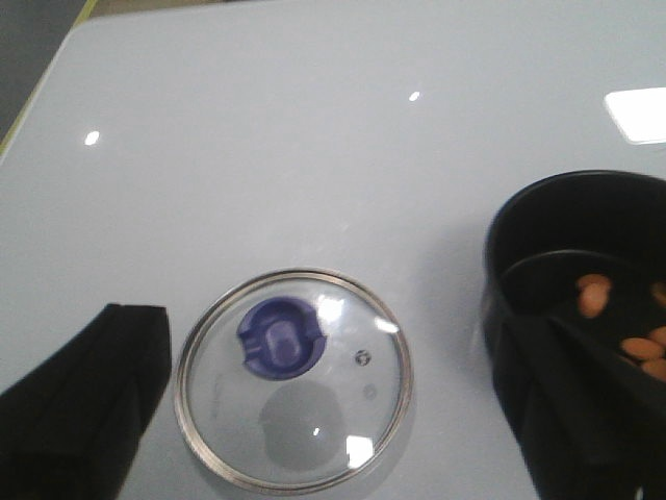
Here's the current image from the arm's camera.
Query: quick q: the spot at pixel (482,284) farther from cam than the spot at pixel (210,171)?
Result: no
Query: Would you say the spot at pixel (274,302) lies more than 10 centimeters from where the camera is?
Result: yes
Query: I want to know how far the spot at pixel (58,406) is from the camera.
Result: 7.5 centimeters
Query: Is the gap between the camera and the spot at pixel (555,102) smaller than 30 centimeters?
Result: no
